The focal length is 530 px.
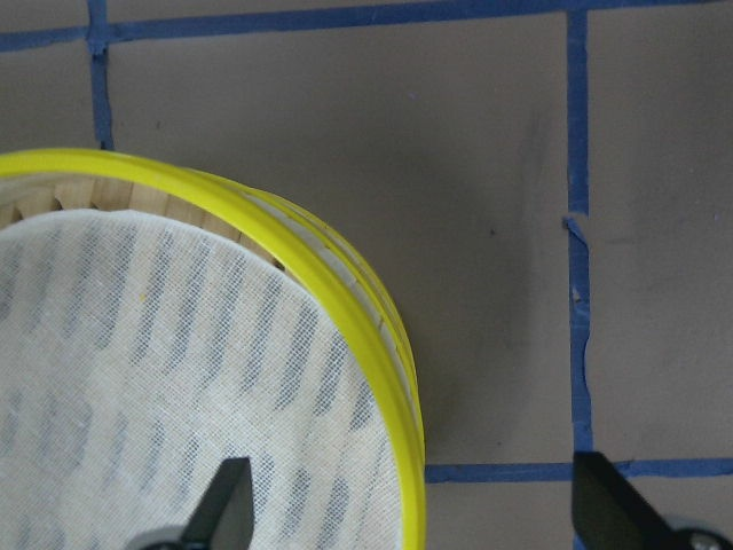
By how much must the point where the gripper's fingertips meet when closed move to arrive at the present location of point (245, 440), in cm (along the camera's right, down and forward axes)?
(-5.7, 0.3, 3.5)

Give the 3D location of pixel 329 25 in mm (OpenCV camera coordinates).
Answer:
(-20, -124, 265)

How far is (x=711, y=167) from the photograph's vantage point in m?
0.26

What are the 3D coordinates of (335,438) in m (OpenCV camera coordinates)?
(-0.012, 0.059, 0.192)

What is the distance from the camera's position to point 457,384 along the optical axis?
0.28 meters

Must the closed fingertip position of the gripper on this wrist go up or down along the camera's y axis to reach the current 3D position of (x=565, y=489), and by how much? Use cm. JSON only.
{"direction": "down", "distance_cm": 5.4}

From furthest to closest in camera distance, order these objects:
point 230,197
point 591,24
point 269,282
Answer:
point 591,24
point 269,282
point 230,197

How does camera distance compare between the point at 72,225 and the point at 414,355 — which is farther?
the point at 414,355

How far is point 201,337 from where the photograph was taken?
7.54 inches

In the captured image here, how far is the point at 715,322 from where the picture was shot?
265 millimetres

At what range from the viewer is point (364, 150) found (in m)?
0.27

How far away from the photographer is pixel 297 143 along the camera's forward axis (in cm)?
27.0

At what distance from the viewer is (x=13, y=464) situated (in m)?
0.20

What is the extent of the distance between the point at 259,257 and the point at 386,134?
0.391 ft

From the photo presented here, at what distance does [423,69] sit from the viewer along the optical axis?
264 millimetres

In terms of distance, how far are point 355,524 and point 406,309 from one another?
11.1 centimetres

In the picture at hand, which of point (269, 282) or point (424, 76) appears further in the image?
point (424, 76)

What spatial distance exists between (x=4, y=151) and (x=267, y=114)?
14.3 cm

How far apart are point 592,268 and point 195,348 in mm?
192

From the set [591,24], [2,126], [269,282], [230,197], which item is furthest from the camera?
[2,126]

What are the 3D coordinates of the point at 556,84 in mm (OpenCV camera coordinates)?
(92, -93, 260)

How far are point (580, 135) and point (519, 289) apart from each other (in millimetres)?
81

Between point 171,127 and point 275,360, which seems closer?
point 275,360

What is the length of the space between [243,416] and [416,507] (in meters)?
0.07

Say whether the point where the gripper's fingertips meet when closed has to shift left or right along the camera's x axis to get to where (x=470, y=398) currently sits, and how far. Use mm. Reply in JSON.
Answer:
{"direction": "right", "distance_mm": 41}

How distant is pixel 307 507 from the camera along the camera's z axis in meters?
0.20

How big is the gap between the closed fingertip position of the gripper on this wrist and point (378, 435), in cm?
2.9
